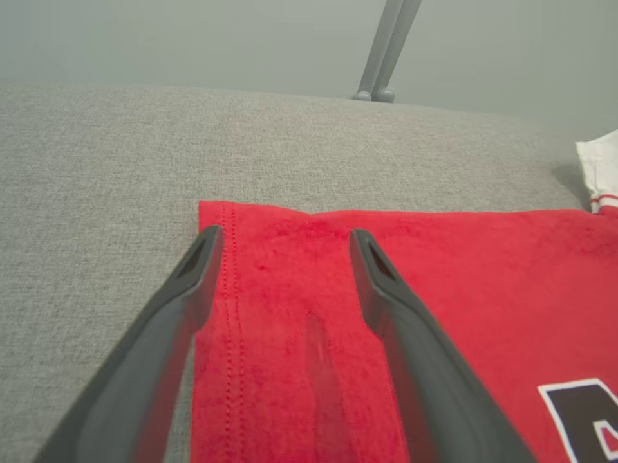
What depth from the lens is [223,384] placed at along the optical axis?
0.372ft

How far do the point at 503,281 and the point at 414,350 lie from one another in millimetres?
131

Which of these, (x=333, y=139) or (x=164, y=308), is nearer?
(x=164, y=308)

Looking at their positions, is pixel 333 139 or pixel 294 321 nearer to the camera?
pixel 294 321

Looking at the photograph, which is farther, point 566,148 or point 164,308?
point 566,148

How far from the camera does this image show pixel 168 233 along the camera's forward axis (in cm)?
15.1

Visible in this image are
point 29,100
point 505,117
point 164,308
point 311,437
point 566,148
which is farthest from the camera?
point 505,117

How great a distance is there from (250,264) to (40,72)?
0.583 metres

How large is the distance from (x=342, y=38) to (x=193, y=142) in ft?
1.437

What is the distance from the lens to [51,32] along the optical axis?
41.4 centimetres

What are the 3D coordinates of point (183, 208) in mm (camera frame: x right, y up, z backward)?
(-68, 13, -163)

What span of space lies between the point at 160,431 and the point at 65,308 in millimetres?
90

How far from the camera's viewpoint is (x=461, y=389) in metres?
0.060

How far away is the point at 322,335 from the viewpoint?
0.134 metres

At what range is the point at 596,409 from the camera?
5.50 inches

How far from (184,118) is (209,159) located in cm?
5.6

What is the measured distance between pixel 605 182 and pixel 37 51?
0.713 m

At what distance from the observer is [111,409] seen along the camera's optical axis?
2.07 inches

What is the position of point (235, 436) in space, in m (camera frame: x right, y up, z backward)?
(-0.024, -0.069, -0.104)

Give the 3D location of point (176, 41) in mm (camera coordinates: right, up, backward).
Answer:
(-212, 307, -467)

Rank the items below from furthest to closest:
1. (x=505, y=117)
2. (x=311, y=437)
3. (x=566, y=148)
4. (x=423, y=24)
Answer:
(x=423, y=24)
(x=505, y=117)
(x=566, y=148)
(x=311, y=437)

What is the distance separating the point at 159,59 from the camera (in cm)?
48.1

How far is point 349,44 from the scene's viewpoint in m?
0.532
